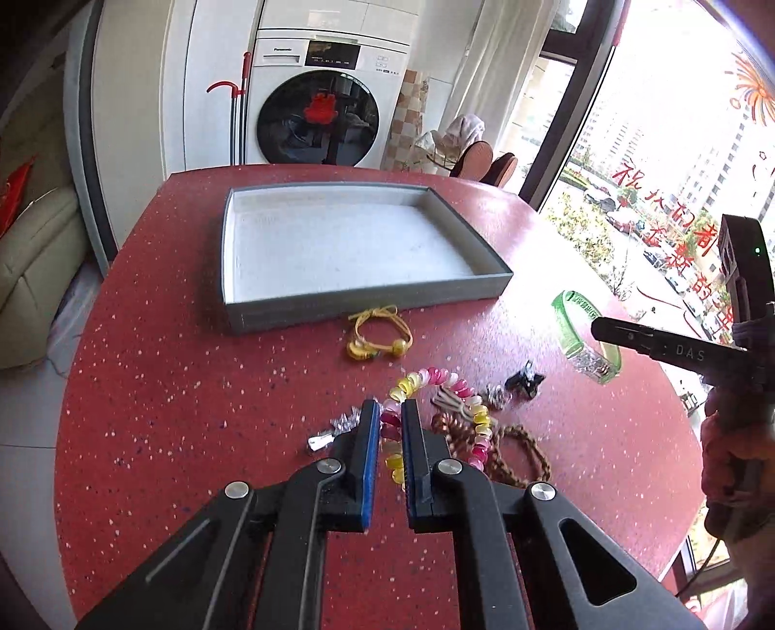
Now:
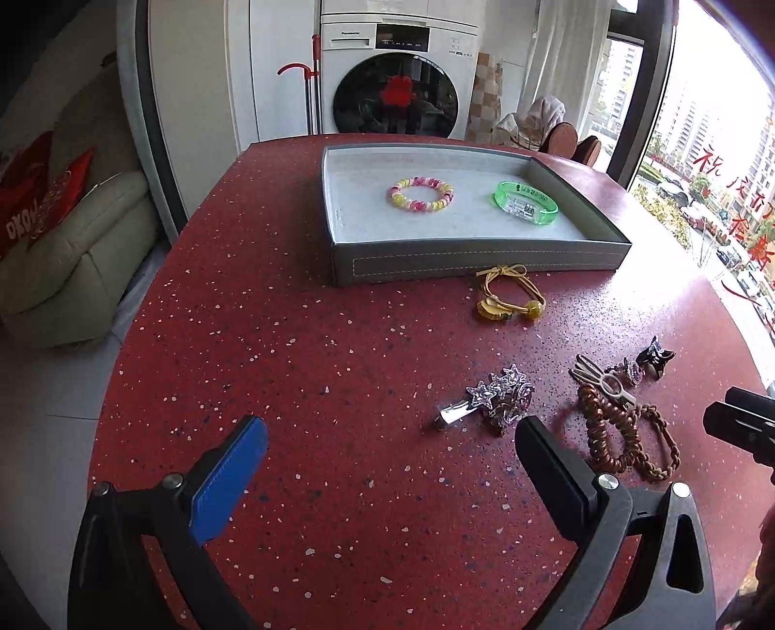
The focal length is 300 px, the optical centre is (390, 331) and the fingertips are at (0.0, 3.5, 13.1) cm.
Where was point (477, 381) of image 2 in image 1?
[341, 414]
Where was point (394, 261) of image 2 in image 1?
[277, 313]
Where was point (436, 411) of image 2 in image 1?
[307, 439]
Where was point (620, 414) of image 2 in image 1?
[479, 435]
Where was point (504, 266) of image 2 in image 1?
[376, 308]
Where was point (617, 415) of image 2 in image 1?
[475, 436]
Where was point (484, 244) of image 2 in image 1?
[358, 292]
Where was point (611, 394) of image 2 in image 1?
[471, 418]
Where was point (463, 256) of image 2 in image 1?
[338, 304]
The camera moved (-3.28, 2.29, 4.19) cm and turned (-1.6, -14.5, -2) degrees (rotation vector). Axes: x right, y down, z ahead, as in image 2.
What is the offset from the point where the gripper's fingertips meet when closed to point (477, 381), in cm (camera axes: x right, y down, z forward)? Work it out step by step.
In image 1: (341, 414)
Lens distortion: too large to triangulate
Depth by eye ≈ 16.5 cm
Right of the camera ≈ 4.9 cm
Down from the camera ≈ 2.9 cm
Offset = (right, down, depth) - fingertips = (4.9, 2.9, 16.5) - (0.0, 3.5, 13.1) = (4.9, -0.6, 3.4) cm
Would closing now pinch that exact spot? no
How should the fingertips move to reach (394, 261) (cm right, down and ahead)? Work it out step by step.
In image 1: (277, 313)
Lens distortion: small
Without the rotation = (277, 313) rotated by (1.6, 14.5, 2) degrees = (358, 303)
Shift in y = 303 - 261 = 42 px
Pixels from centre = 303 - 331 = -28 px
Depth = (focal length · move down - pixels from centre · move ahead) / shift = (300 · 2.29 - (-28) · 4.19) / 42 = (687 - (-117.32)) / 42 = 804.32 / 42 = 19.2 cm
Right of the camera = (x - centre x) · depth / focal length = (394 - 390) · 19.2 / 300 = 0.3 cm
Down from the camera = (y - centre y) · depth / focal length = (261 - 331) · 19.2 / 300 = -4.5 cm
Offset = (right, down, depth) - fingertips = (0.3, -4.5, 19.2) - (0.0, 3.5, 13.1) = (0.3, -8.0, 6.1) cm
Would closing now pinch that exact spot? no
